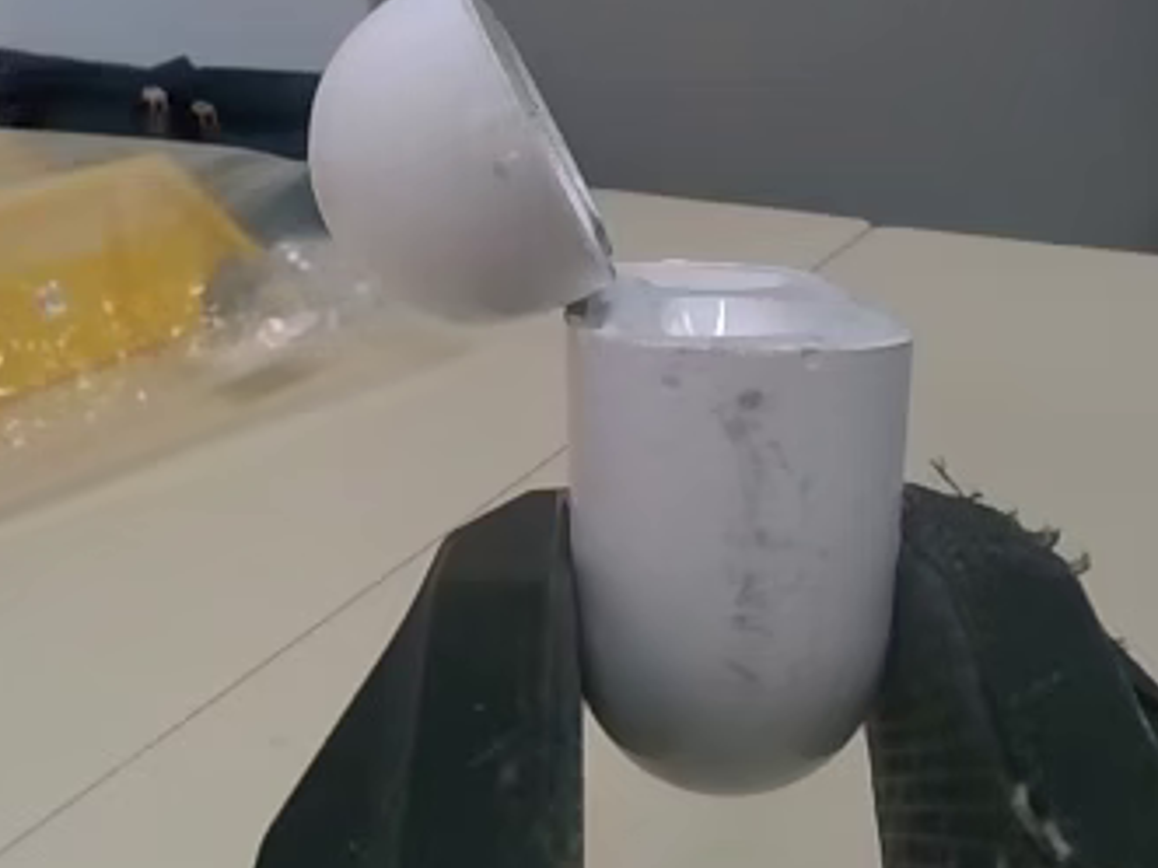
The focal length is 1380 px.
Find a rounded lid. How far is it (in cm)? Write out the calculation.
Position in the image: (446, 176)
Opposite edges: (365, 23), (512, 317)
Span in the image = sqrt((512 - 365)^2 + (317 - 23)^2) = 329 px
Real span ≈ 1.9 cm
Distance = focal length * real span / span in the image = 1380 * 1.9 / 329 = 8.0 cm
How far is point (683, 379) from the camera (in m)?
0.075
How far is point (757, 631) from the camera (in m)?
0.077
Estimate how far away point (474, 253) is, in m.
0.080
